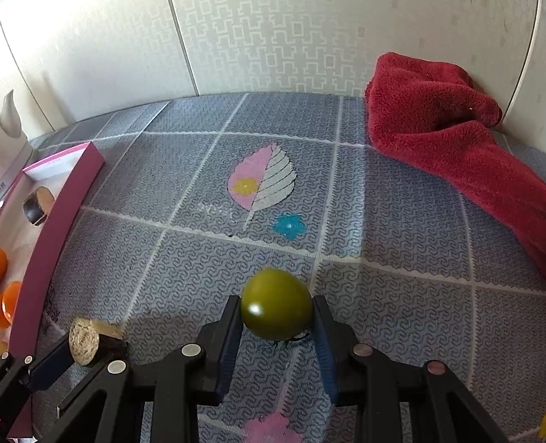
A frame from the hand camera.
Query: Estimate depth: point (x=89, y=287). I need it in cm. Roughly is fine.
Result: 14 cm.
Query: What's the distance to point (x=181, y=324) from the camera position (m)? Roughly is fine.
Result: Approximately 0.13 m.
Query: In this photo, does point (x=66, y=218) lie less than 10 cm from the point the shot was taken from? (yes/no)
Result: no
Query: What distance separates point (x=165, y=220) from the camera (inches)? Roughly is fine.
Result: About 7 in from the camera.
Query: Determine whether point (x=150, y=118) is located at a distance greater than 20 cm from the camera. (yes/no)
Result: yes
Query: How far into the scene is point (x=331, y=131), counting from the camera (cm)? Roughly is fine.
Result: Point (x=331, y=131) sits about 20 cm away.
